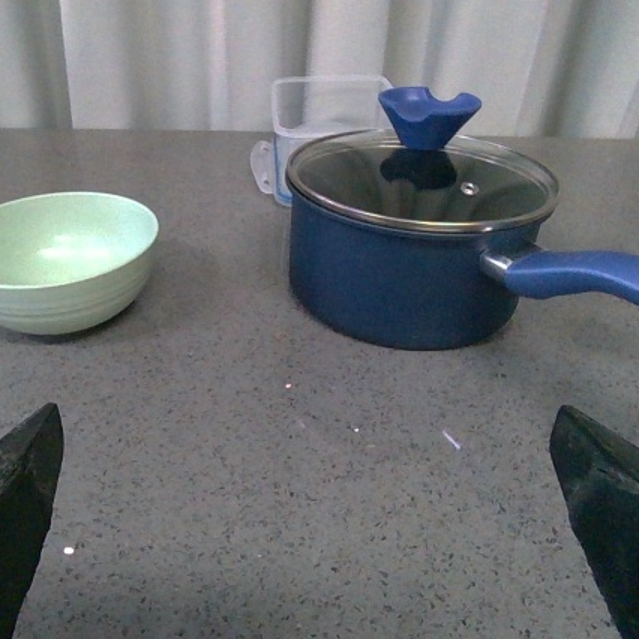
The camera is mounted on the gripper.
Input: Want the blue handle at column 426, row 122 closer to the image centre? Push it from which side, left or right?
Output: right
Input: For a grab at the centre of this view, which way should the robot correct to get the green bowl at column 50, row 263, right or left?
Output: left
